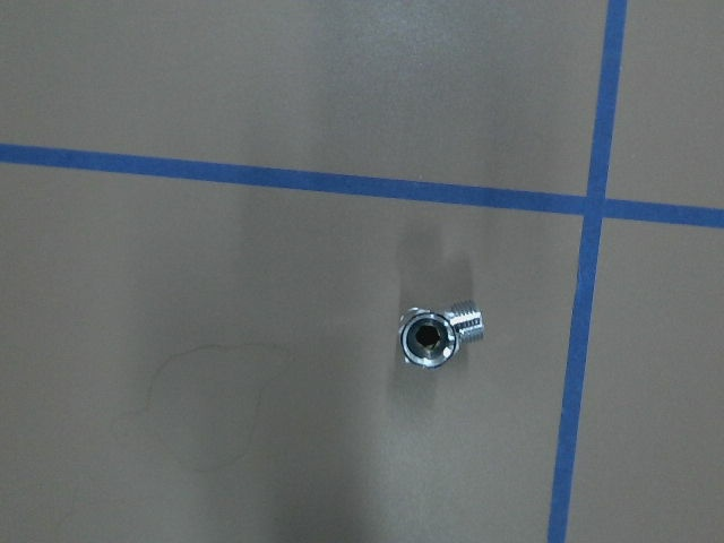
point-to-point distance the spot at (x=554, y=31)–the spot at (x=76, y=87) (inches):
10
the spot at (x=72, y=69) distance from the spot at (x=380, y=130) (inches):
7
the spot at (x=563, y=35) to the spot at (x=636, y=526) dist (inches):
11
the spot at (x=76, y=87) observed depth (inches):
11
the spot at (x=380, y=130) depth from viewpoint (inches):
11
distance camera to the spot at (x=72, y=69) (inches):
11
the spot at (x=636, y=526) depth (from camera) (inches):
11
